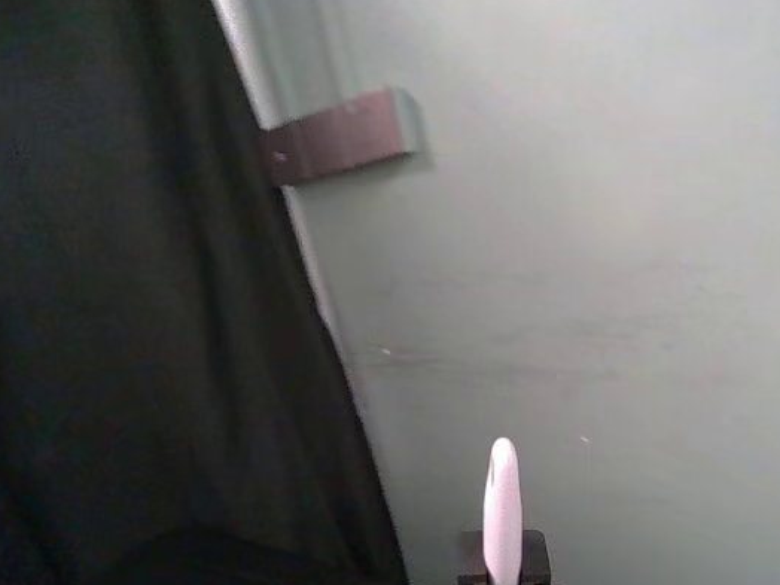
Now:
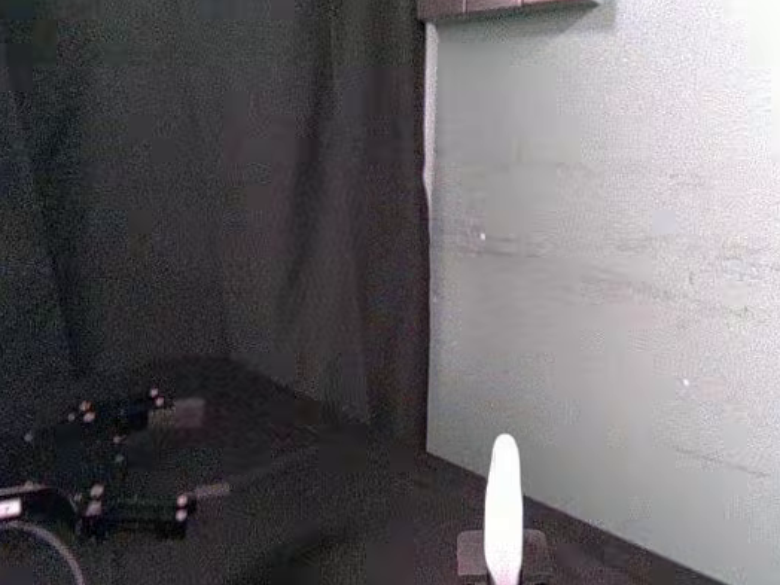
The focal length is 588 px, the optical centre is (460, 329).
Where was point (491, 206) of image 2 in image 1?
[386, 325]
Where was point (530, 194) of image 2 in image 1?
[414, 310]
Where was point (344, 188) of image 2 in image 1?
[255, 346]
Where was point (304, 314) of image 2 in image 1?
[252, 462]
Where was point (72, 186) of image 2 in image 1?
[12, 436]
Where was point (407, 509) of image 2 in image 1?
out of view
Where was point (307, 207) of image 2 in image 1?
[227, 373]
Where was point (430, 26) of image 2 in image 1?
[288, 187]
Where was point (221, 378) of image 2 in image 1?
[192, 550]
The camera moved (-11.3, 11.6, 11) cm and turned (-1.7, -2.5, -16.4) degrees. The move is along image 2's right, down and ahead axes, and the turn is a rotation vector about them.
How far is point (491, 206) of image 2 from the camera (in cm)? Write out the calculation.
Same point in image 1: (386, 325)
Lens distortion: small
With the camera's turn undone = (386, 325) rotated by (1.7, 2.5, 16.4) degrees = (418, 291)
Parallax in y = 291 - 206 = 85 px
Pixels from centre = 291 - 329 = -38 px
Depth = (focal length * move down - pixels from centre * move ahead) / parallax = (588 * 11.6 - (-38) * 11) / 85 = (6820.8 - (-418)) / 85 = 7238.8 / 85 = 85.2 cm
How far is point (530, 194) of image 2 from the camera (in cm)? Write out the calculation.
Same point in image 1: (414, 310)
Lens distortion: small
With the camera's turn undone = (414, 310) rotated by (1.7, 2.5, 16.4) degrees = (449, 284)
Parallax in y = 284 - 194 = 90 px
Pixels from centre = 284 - 329 = -45 px
Depth = (focal length * move down - pixels from centre * move ahead) / parallax = (588 * 11.6 - (-45) * 11) / 90 = (6820.8 - (-495)) / 90 = 7315.8 / 90 = 81.3 cm
